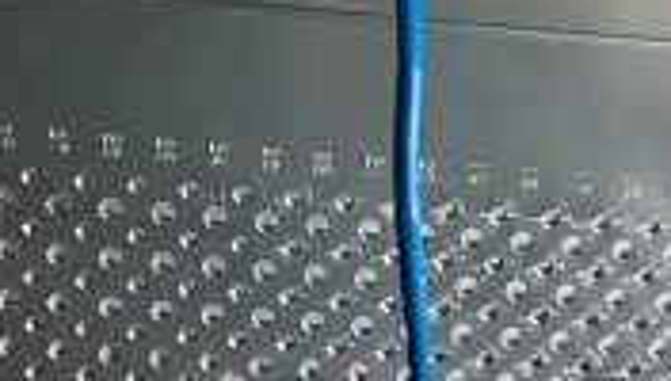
the spot at (364, 120) camera distance:
43.8 cm.
the spot at (245, 257) distance from the spot at (329, 291):
3.5 cm.
camera depth of the spot at (329, 291):
45.5 cm.
lens-to-spot at (550, 196) distance:
43.9 cm.
the spot at (280, 36) depth from viewpoint:
43.4 cm.
the spot at (333, 287)–the spot at (646, 51) distance:
15.0 cm.
depth to the spot at (646, 51):
42.4 cm.
the spot at (245, 257) z-depth:
45.4 cm.
